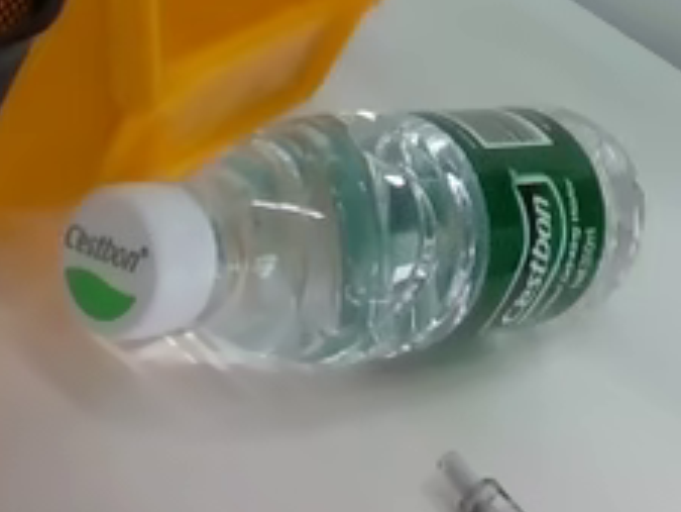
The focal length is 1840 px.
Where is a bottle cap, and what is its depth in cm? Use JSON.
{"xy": [140, 240], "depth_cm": 37.1}
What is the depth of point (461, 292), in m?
0.442
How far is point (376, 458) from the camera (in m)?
0.425
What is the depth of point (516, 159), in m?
0.461
